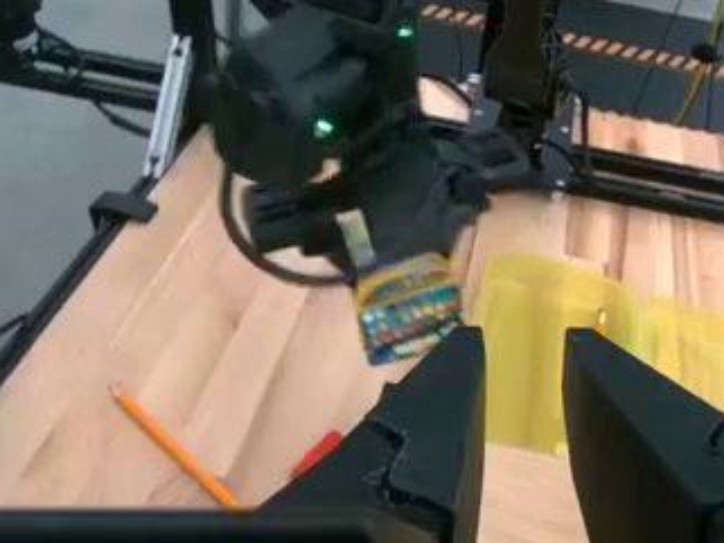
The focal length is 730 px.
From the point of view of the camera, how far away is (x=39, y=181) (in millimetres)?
2092

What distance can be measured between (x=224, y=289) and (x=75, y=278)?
13.1cm

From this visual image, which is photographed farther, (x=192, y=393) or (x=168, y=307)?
(x=168, y=307)

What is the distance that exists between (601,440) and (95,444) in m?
0.549

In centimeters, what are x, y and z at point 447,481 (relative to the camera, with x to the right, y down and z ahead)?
(0.8, 1.8, 6.3)

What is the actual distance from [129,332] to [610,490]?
61.0 cm

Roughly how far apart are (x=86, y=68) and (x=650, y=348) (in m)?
0.729

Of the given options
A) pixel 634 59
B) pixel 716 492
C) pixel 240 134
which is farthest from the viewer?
pixel 634 59

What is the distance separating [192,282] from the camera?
695mm

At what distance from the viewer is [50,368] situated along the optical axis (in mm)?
621

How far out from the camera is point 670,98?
2.406 metres

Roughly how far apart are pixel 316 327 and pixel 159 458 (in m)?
0.167

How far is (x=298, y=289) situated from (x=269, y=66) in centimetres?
36.8

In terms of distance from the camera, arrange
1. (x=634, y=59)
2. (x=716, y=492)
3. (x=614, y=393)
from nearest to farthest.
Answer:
(x=716, y=492)
(x=614, y=393)
(x=634, y=59)

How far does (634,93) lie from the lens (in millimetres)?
2426

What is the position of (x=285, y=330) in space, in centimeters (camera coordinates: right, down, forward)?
(-6.4, 5.0, 65.6)

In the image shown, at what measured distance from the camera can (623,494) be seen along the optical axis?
7.6cm

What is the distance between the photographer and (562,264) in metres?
0.706

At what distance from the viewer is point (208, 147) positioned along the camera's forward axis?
0.843 metres

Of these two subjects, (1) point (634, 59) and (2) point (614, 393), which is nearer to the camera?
(2) point (614, 393)

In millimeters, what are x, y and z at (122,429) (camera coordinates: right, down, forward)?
(-176, 118, 584)

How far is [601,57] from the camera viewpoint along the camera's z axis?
2.590 metres

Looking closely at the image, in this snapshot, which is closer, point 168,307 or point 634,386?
point 634,386
